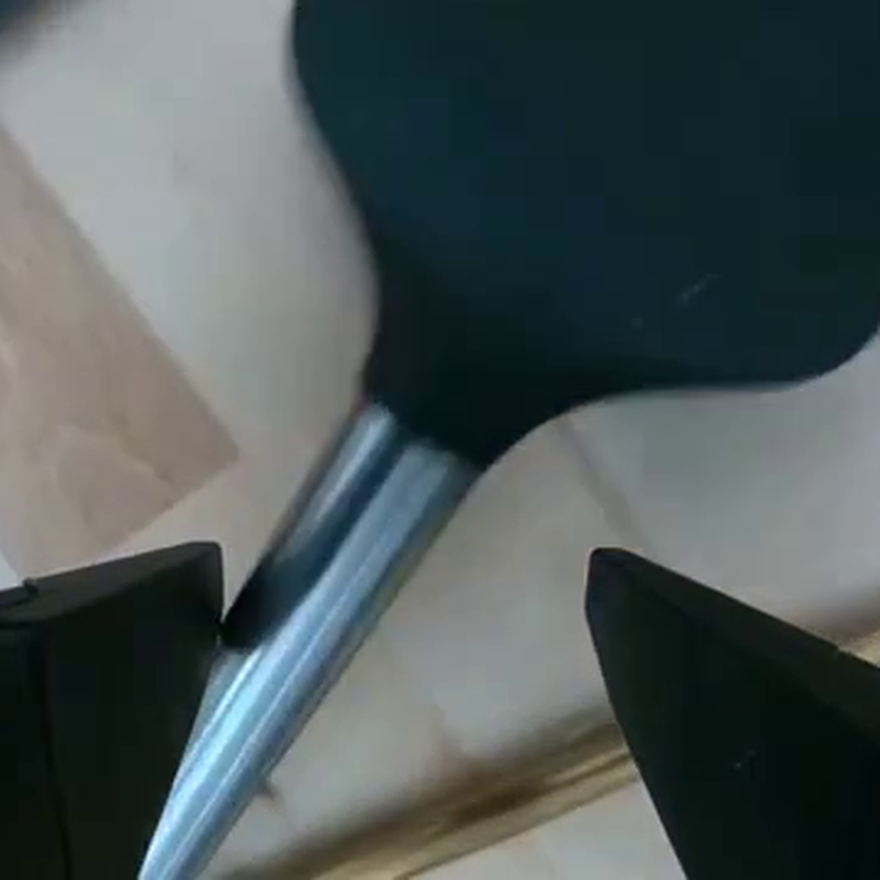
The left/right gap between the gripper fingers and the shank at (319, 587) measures 1.2cm to the left.
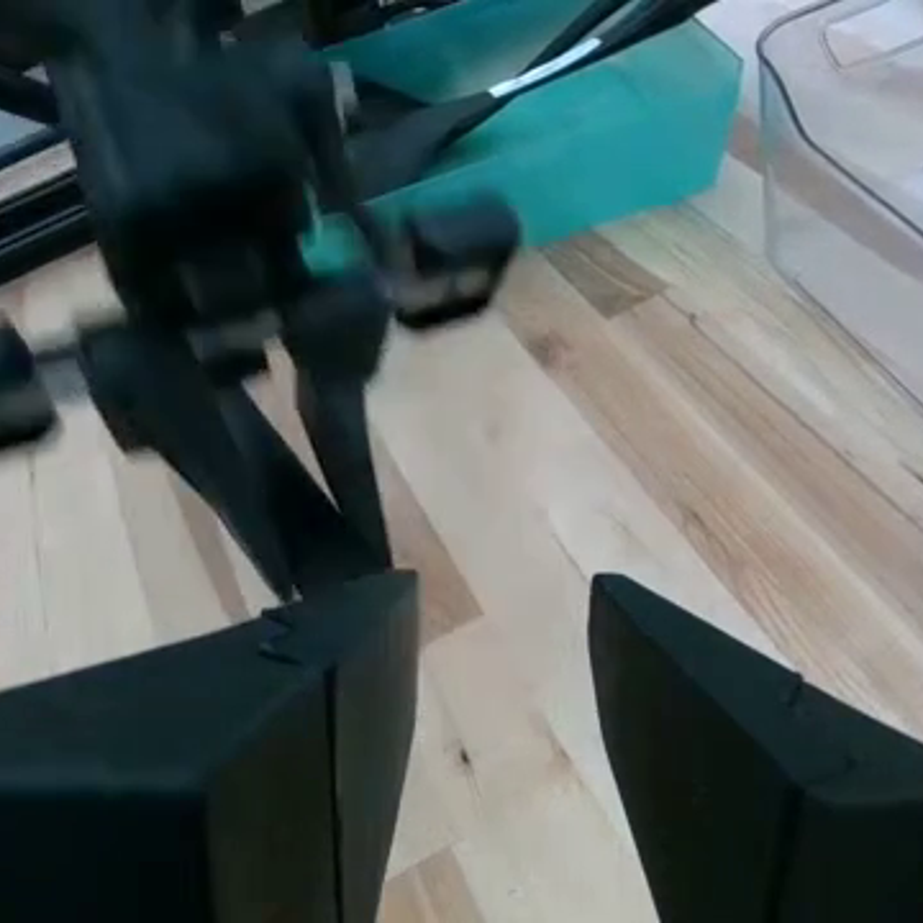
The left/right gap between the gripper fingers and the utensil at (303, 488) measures 4.6cm to the left.
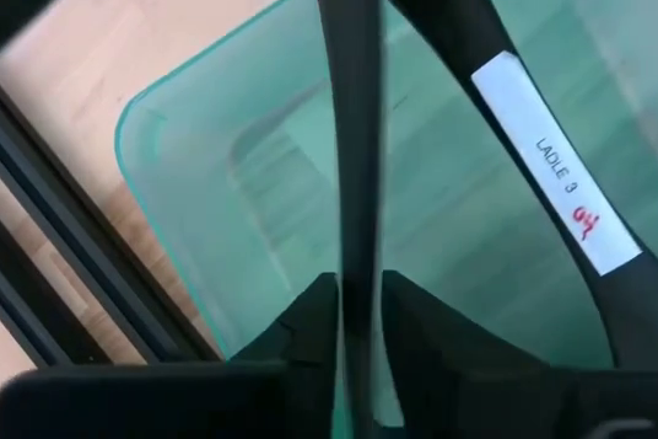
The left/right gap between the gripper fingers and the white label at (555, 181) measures 5.4cm to the right.
